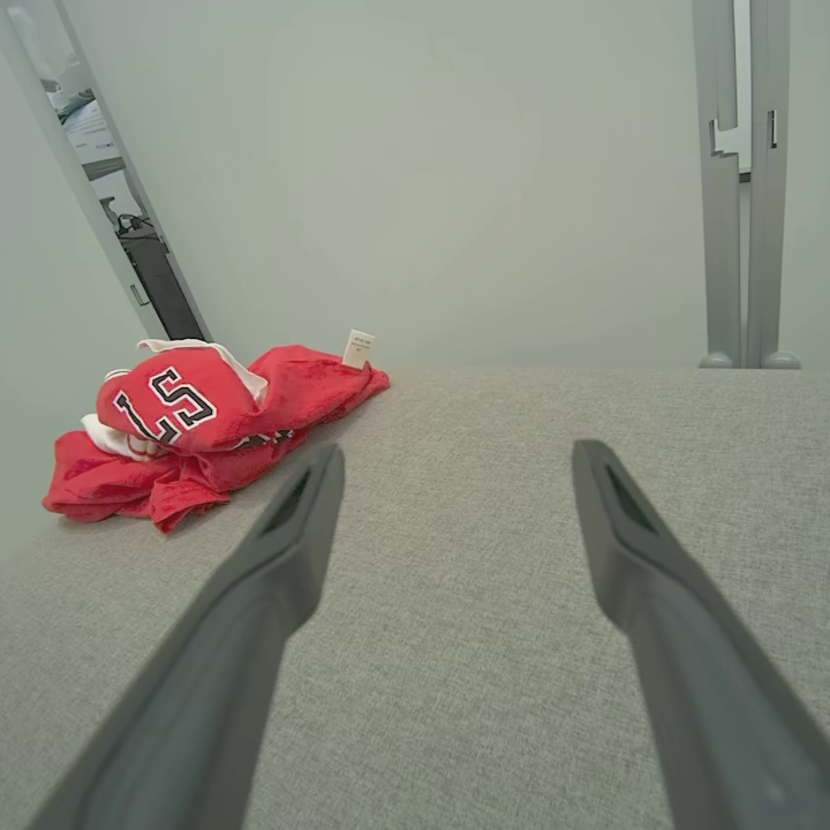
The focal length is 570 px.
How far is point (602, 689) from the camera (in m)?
0.212
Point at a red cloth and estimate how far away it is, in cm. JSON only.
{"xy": [178, 401], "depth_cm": 39.0}
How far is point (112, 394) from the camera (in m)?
0.410
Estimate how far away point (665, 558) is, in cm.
8.3
